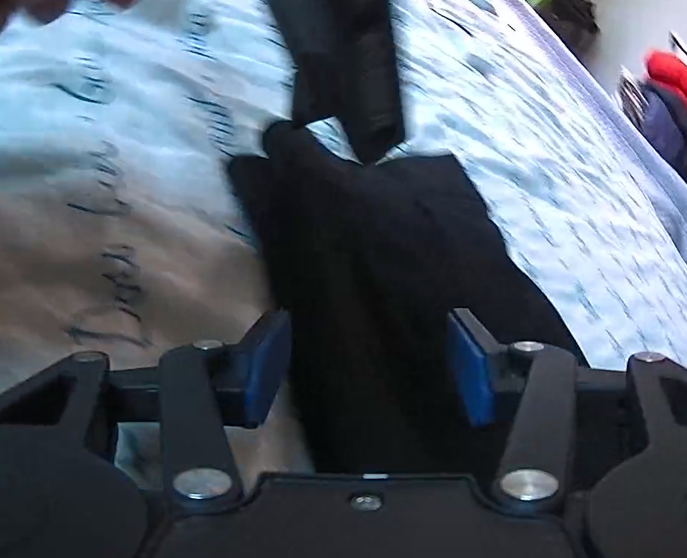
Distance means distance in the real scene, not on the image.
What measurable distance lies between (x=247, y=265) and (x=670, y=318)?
503 mm

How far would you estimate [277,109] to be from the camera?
293 mm

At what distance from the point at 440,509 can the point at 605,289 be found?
0.443 m

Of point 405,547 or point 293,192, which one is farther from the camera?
point 293,192

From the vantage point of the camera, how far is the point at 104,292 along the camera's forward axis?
16.3cm

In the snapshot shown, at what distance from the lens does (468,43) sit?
62.7cm

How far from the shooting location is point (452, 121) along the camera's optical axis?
0.436m

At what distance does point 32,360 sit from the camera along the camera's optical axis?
0.444 ft

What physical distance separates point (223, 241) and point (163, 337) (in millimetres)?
54

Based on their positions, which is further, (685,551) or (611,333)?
(611,333)

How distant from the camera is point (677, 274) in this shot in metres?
0.673

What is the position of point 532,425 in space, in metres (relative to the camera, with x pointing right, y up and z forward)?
(0.026, -0.021, 0.071)

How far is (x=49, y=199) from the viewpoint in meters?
0.166

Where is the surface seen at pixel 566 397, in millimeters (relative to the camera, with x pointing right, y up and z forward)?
(34, -19, 78)

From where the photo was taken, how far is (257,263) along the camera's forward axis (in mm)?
216

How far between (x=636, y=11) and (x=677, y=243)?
211.2 cm

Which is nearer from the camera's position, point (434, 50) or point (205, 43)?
point (205, 43)
